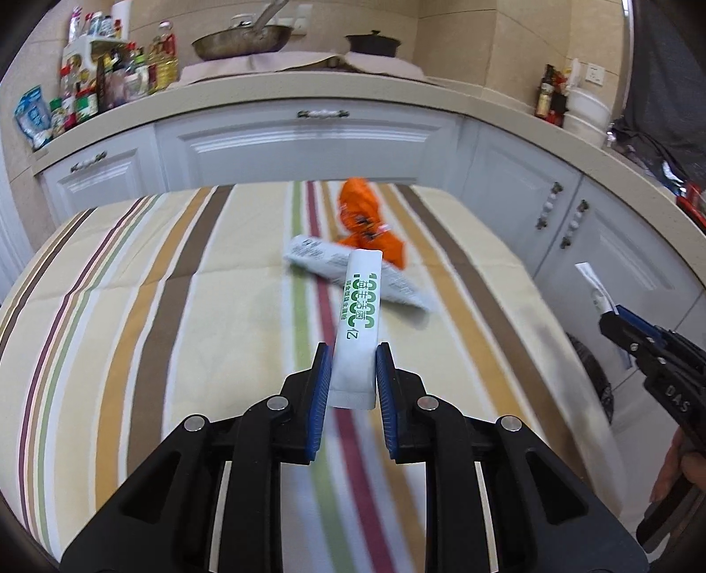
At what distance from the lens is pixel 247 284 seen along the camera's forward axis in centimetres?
22.9

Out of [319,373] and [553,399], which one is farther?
[553,399]

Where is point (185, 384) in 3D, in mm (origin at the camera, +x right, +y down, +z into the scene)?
(-116, 68, 155)

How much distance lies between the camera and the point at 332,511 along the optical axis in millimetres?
111

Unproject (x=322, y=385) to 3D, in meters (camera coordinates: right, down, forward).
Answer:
(-0.011, 0.036, 0.096)

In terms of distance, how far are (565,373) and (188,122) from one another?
2.448ft

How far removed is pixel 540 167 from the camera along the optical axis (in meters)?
0.46

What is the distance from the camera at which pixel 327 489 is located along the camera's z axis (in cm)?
12.1

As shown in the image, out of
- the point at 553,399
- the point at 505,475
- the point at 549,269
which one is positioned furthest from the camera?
the point at 549,269

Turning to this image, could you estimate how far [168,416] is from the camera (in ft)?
0.44

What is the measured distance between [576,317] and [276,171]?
76.8 cm

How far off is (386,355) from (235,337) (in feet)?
0.41

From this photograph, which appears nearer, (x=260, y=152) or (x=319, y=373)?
(x=319, y=373)

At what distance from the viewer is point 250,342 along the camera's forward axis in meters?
0.19

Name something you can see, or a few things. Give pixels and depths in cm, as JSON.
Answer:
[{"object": "striped tablecloth", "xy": [176, 309], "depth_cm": 20.0}, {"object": "grey-printed wrapper", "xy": [336, 269], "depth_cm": 22.2}, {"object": "crumpled orange wrapper", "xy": [367, 224], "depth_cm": 24.3}]

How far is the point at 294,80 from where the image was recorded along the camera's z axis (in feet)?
1.47

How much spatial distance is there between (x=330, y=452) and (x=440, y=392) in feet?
0.27

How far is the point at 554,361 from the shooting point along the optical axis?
0.19m
